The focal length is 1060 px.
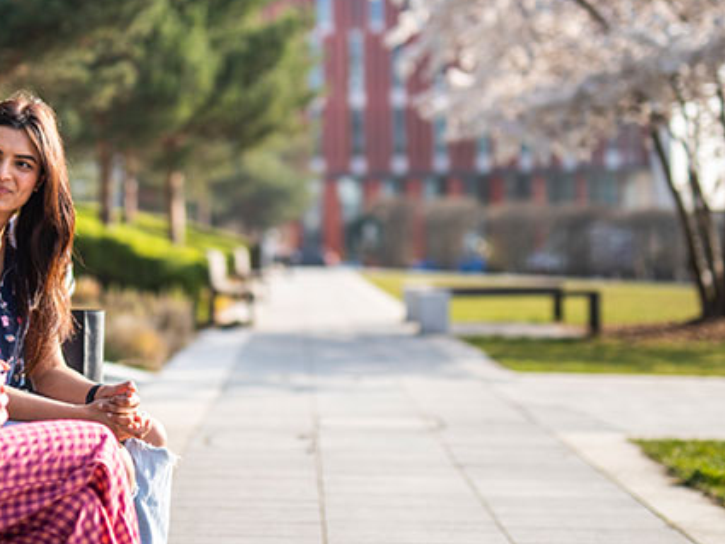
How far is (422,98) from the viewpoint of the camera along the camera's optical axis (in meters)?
19.2

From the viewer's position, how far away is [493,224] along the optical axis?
40.6m

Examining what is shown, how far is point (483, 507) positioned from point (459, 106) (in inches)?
514

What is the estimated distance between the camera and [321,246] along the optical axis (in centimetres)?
6162

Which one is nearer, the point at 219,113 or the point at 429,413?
the point at 429,413

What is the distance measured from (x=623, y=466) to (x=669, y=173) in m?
10.5

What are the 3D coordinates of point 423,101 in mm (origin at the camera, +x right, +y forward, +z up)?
(1092, 18976, 3056)

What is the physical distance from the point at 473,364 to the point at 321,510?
250 inches

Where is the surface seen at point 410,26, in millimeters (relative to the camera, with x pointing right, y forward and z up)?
(826, 18397, 4276)

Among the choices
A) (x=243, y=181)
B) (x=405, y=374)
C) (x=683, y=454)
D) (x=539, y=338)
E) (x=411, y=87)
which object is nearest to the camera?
(x=683, y=454)

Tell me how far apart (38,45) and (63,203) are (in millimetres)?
11483

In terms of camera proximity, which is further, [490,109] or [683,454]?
[490,109]

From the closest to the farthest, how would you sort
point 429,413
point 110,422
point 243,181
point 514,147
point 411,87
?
point 110,422 < point 429,413 < point 514,147 < point 243,181 < point 411,87

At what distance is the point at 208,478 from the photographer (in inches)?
215

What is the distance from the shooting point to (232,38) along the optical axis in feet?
75.2

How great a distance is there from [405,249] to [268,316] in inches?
1163

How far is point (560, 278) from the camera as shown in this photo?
35825 millimetres

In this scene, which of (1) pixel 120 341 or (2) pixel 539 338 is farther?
(2) pixel 539 338

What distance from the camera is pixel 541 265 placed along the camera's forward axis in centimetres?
3847

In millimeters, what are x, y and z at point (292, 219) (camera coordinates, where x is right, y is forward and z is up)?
(-3699, 55578, 2792)

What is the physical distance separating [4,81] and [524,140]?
787 centimetres

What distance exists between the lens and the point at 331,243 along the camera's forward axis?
202 ft

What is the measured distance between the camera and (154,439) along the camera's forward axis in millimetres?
3054
